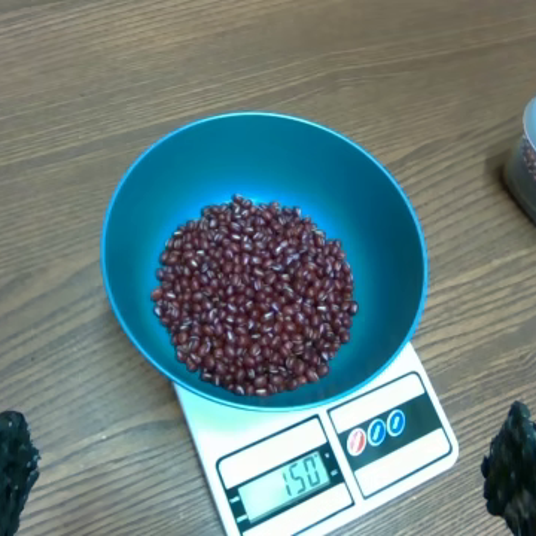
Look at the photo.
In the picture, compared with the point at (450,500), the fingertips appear higher.
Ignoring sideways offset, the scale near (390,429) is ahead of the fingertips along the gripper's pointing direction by 154 mm.
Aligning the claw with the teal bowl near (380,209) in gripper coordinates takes 64 mm right and 22 mm down.
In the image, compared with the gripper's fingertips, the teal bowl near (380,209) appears higher.
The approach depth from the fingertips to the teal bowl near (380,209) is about 201 mm.
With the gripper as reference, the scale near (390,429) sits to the right.
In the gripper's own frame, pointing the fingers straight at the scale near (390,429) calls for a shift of 74 mm right and 149 mm down.
